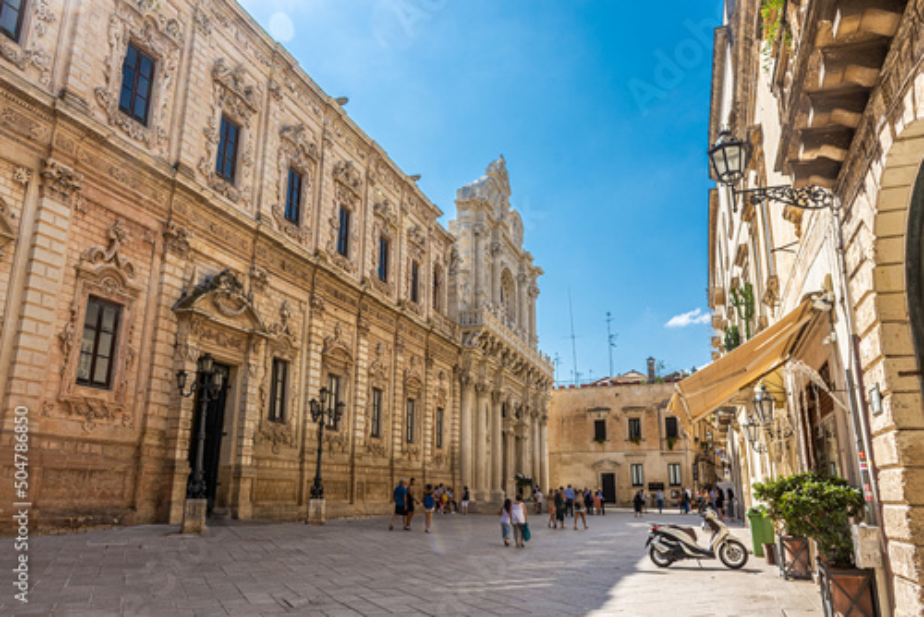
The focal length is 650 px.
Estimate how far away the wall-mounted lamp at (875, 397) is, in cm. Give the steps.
Edges: (875, 382), (877, 415)
Actual size: about 26.7 cm
Apparent size = sqrt((877 - 875)^2 + (415 - 382)^2) = 33 px
Depth = focal length * actual size / apparent size = 650 * 26.7 / 33 = 525.9 cm
